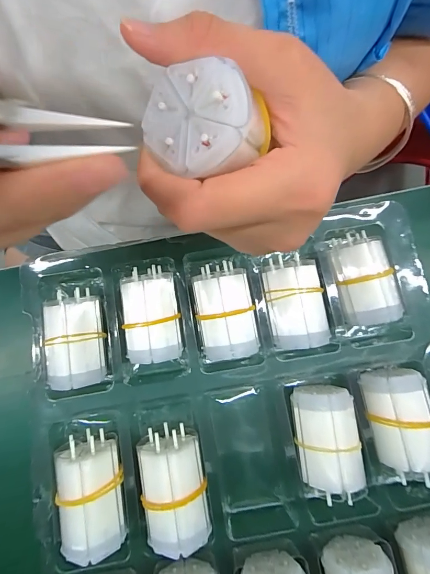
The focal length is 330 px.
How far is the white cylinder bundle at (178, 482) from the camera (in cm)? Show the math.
Endpoints: (164, 422), (178, 559)
Real span ≈ 9.0 cm
Span in pixels = sqrt((178 - 164)^2 + (559 - 422)^2) = 138 px
Distance from the camera = focal length * real span / span in pixels = 330 * 9.0 / 138 = 21.5 cm
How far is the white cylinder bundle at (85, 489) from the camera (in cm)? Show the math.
Endpoints: (87, 427), (94, 564)
Real span ≈ 8.9 cm
Span in pixels = sqrt((94 - 87)^2 + (564 - 427)^2) = 137 px
Distance from the camera = focal length * real span / span in pixels = 330 * 8.9 / 137 = 21.4 cm
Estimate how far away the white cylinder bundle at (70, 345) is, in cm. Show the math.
Endpoints: (58, 289), (68, 390)
Real span ≈ 7.2 cm
Span in pixels = sqrt((68 - 58)^2 + (390 - 289)^2) = 101 px
Distance from the camera = focal length * real span / span in pixels = 330 * 7.2 / 101 = 23.5 cm
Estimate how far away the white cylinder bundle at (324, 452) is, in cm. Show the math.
Endpoints: (313, 384), (330, 506)
Real span ≈ 8.3 cm
Span in pixels = sqrt((330 - 313)^2 + (506 - 384)^2) = 123 px
Distance from the camera = focal length * real span / span in pixels = 330 * 8.3 / 123 = 22.3 cm
